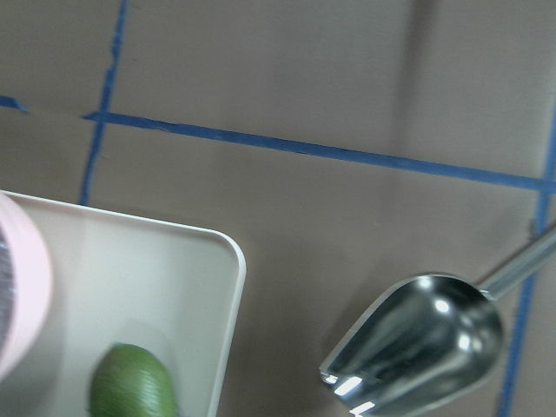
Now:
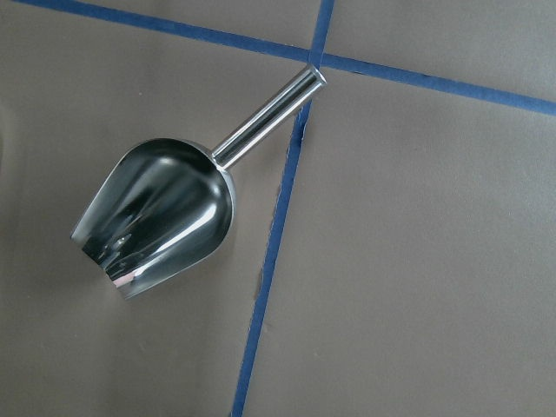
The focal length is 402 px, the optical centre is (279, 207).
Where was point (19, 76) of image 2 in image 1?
[262, 211]
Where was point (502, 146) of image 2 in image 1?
out of view
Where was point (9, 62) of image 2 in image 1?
[253, 198]
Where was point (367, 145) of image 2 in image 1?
out of view
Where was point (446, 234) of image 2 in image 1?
out of view
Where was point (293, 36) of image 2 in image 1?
[525, 168]
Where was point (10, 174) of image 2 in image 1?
[249, 302]
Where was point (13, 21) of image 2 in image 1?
[258, 162]
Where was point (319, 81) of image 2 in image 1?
out of view
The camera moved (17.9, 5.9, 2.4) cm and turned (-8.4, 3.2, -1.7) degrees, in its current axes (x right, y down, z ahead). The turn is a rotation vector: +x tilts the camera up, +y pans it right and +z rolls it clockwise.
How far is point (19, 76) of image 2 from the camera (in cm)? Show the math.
Same point in image 1: (262, 211)
Lens distortion: small
Without the rotation = (262, 211) rotated by (8.4, -3.2, 1.7) degrees = (240, 151)
Disparity in x = 240 − 19 = 221 px
Pixels from centre = 240 − 279 = -39 px
Depth = (focal length × move right − pixels from centre × move ahead) / disparity = (402 × 17.9 − (-39) × 2.4) / 221 = (7195.8 − (-93.6)) / 221 = 7289.4 / 221 = 33.0 cm
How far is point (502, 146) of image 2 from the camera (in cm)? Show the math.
Same point in image 1: out of view, so can't triangulate
Estimated depth ≈ 32.1 cm
